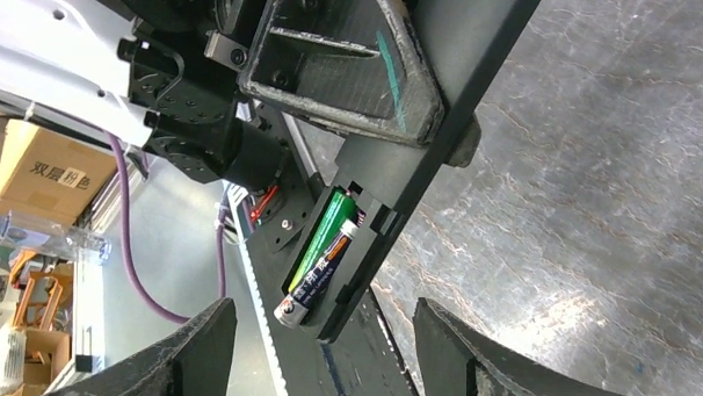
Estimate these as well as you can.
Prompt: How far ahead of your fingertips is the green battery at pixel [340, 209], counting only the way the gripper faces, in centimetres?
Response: 3

